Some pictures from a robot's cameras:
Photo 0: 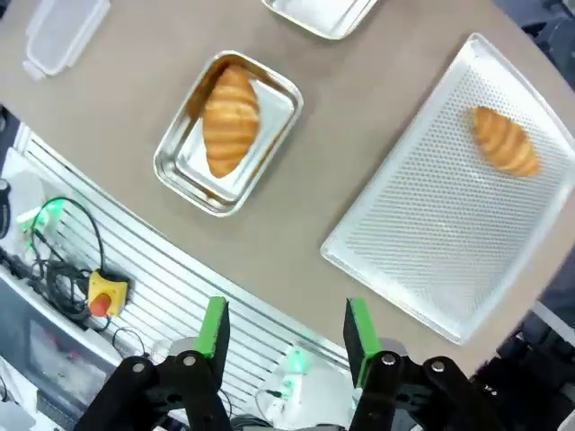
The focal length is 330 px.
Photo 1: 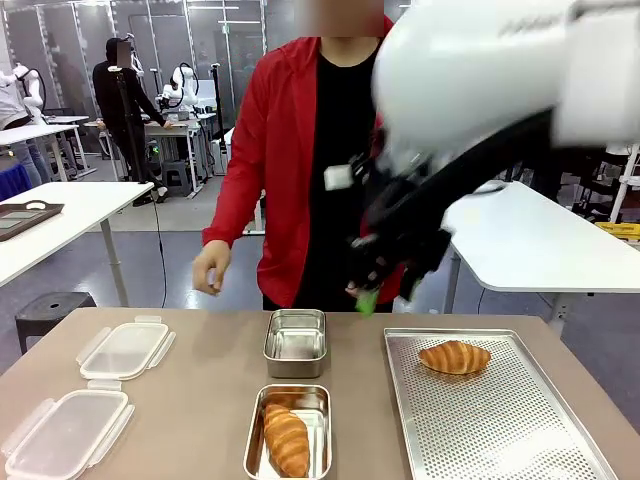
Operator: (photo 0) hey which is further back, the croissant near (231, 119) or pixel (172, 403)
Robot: croissant near (231, 119)
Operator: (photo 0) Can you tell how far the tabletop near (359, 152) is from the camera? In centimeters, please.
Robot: 42.4
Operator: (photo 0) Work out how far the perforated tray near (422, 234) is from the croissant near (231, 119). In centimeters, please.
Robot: 30.7
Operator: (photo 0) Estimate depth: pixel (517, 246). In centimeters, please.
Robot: 44.3
